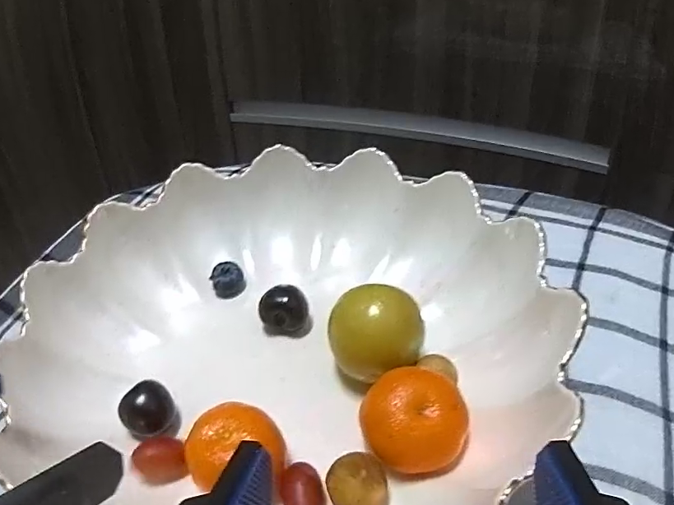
> Which of the green plum located at (375,329) and the blueberry located at (228,278) is at the front, depth-wise? Use a full sentence.
Looking at the green plum located at (375,329) and the blueberry located at (228,278), the camera sits closer to the green plum.
> How broad is the cherry located at (284,309)? Use a full sentence.
The true width of the cherry located at (284,309) is 0.029 m.
> Depth of the tan longan located at (357,485) from the viewer? Use a full sentence.
The tan longan located at (357,485) lies at roughly 0.196 m from the camera.
> The blueberry located at (228,278) is how far from the white scalloped bowl located at (478,271)? Use a full sentence.
A string stretched from the white scalloped bowl located at (478,271) to the blueberry located at (228,278) would measure 0.152 m.
> How far does the cherry located at (284,309) lie from the point of view of this shot? Use a full sentence.
The cherry located at (284,309) has a depth from the camera of 0.274 m.
